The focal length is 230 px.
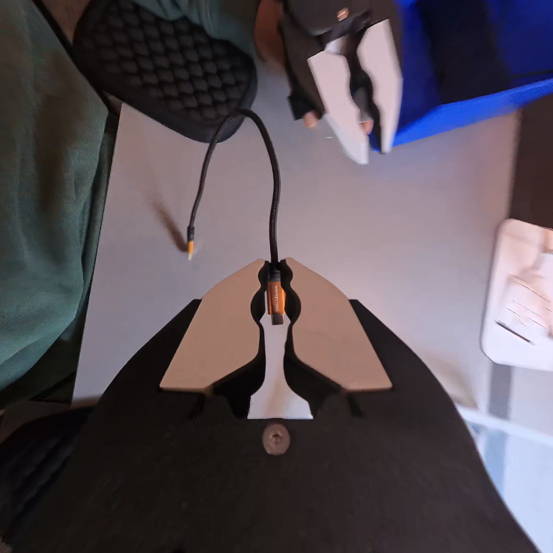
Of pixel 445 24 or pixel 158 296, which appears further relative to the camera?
pixel 445 24

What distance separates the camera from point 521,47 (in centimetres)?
34.0

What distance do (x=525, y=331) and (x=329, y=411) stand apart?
0.50 m

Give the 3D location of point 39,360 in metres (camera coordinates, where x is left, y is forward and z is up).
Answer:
(0.267, 0.261, -0.094)

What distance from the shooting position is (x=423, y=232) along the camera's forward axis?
0.34 meters

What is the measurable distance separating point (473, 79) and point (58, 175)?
0.48 metres

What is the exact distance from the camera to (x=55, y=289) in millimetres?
218

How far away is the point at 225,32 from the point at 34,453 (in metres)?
0.46

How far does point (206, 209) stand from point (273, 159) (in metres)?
0.14

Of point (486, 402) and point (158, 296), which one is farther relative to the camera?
point (486, 402)

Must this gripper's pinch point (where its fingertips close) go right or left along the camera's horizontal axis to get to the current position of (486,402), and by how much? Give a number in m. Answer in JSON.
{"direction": "right", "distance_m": 0.328}

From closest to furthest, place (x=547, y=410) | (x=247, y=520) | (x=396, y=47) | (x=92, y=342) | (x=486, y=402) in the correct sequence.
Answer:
(x=247, y=520)
(x=396, y=47)
(x=92, y=342)
(x=486, y=402)
(x=547, y=410)

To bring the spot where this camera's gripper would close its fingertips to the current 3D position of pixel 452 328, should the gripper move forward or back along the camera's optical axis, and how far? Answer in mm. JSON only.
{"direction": "forward", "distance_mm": 205}

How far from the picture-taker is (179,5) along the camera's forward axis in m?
0.23

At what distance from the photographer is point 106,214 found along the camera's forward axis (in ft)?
0.83

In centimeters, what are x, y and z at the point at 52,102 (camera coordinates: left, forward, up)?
(20.5, 21.2, 15.9)

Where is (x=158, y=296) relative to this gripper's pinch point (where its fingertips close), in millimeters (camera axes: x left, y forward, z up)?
(134, 121, -32)

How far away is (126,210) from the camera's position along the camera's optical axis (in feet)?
0.85

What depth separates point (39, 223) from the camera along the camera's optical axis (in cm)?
20.6

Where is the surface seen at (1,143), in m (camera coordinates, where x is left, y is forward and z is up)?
(0.209, 0.176, 0.101)

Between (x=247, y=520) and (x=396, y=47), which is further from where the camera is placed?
(x=396, y=47)

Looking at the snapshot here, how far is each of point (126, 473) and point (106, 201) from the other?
0.943 feet

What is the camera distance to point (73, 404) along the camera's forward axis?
24.6 cm

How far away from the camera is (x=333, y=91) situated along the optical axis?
0.624 feet

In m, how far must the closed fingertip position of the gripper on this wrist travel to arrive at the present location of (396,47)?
0.21

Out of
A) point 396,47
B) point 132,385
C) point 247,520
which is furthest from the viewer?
point 396,47

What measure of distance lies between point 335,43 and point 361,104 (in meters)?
0.05
